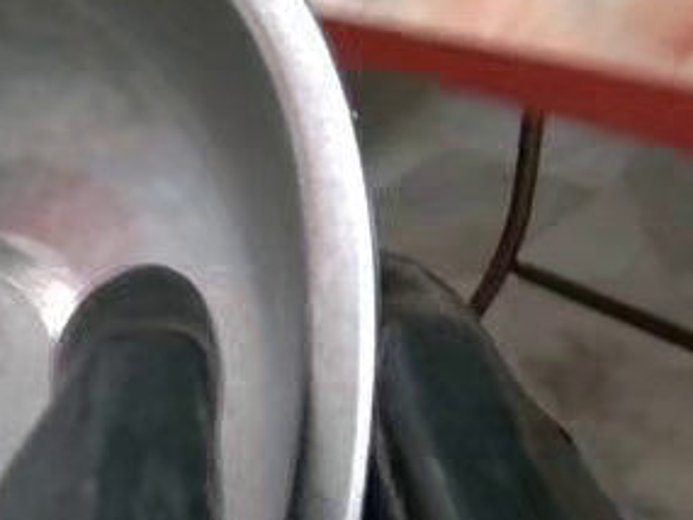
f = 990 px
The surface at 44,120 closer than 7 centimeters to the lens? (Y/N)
N

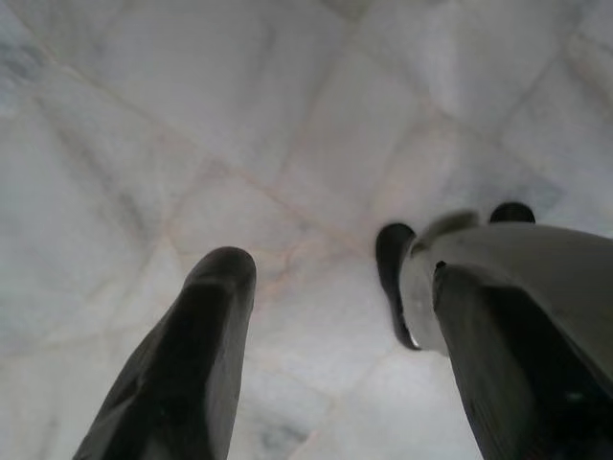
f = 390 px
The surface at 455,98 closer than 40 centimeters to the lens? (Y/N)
N

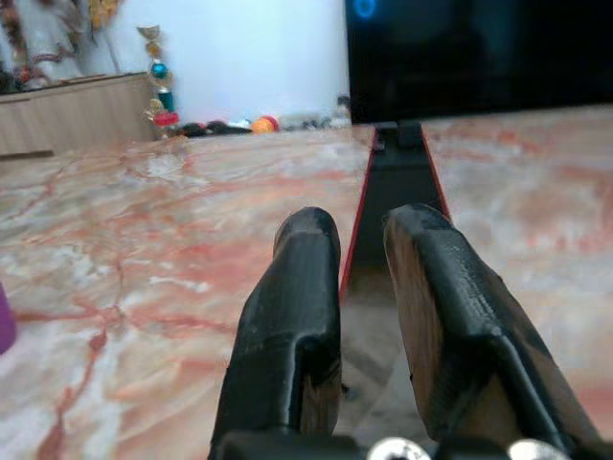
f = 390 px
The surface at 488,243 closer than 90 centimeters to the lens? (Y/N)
Y

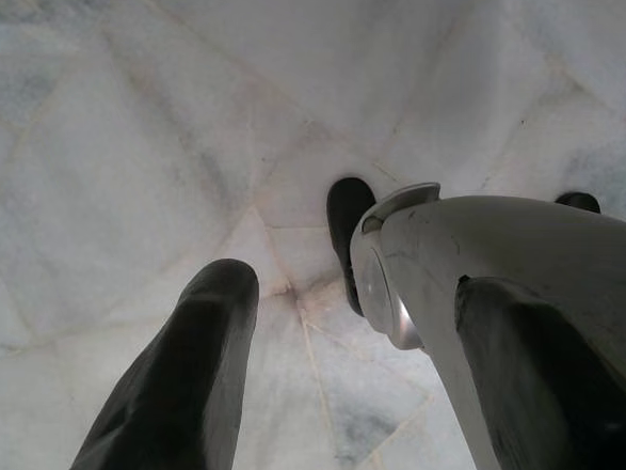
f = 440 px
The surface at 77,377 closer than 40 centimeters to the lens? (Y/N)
N

